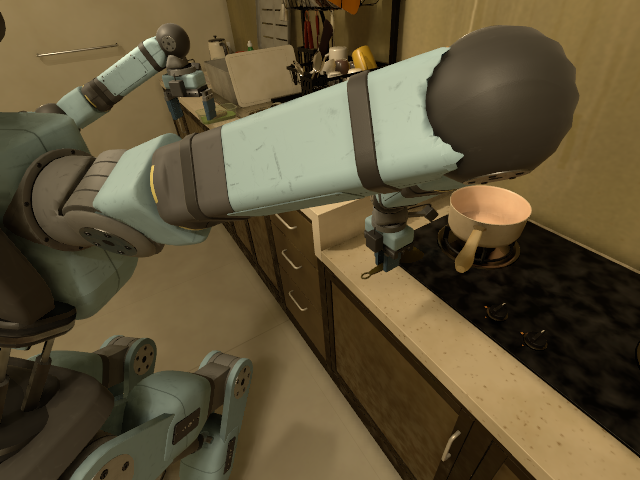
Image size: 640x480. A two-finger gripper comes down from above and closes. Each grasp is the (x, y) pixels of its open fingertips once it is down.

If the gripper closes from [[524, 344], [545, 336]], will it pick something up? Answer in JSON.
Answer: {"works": true}

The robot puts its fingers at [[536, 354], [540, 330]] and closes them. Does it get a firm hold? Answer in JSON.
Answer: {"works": true}

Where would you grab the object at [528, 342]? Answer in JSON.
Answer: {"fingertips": [[531, 354], [533, 326]]}

